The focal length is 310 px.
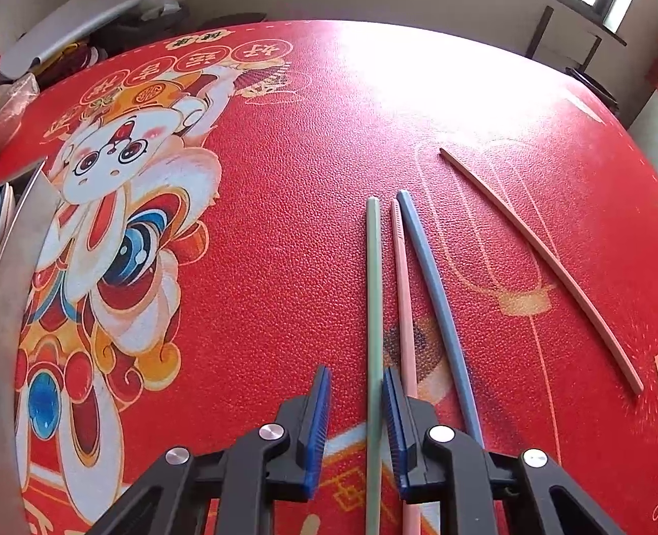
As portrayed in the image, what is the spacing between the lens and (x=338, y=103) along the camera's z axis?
0.231 metres

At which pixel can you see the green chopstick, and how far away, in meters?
(374, 286), 0.148 meters

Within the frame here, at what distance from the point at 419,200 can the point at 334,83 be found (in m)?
0.156

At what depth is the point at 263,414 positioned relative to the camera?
11.9cm

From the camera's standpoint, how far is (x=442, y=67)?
0.296 meters

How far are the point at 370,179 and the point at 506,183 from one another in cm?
10.3

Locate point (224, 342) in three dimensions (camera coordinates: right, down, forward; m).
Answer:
(-0.048, 0.033, 0.134)

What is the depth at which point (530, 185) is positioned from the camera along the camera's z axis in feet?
0.653

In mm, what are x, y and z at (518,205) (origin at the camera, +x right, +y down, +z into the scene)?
(130, -46, 186)

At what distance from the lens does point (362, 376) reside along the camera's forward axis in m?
0.129

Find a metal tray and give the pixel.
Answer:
[0, 322]

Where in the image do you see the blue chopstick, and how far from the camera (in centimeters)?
(434, 286), 14.6 centimeters

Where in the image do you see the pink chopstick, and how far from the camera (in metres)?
[403,312], 0.140 metres

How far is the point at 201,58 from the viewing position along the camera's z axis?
0.290 meters

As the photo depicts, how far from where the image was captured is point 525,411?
119 millimetres

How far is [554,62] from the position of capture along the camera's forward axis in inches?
35.92

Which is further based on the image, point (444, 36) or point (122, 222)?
point (444, 36)

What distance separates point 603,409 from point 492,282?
0.358 ft

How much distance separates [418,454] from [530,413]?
9.3 centimetres

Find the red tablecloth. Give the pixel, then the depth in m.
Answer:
(282, 210), 0.172 m

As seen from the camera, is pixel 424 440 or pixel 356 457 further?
pixel 356 457

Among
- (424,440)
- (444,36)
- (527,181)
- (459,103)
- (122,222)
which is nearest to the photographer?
(424,440)
